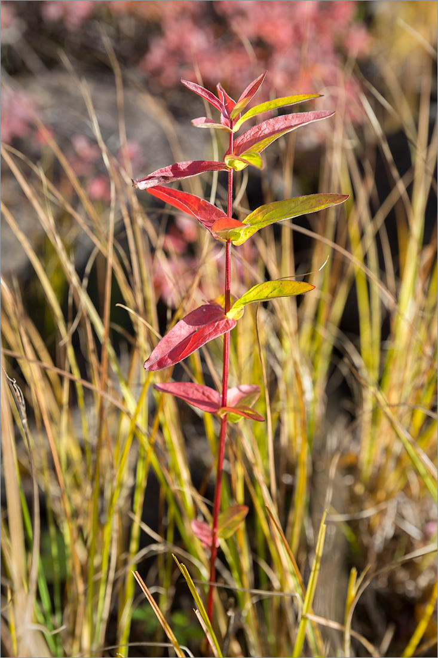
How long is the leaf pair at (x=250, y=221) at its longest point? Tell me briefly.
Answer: It comes to about 9.7 cm.
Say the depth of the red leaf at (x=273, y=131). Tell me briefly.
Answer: 28.4 cm or so.
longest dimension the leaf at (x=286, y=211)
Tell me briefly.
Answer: 5.9 cm.
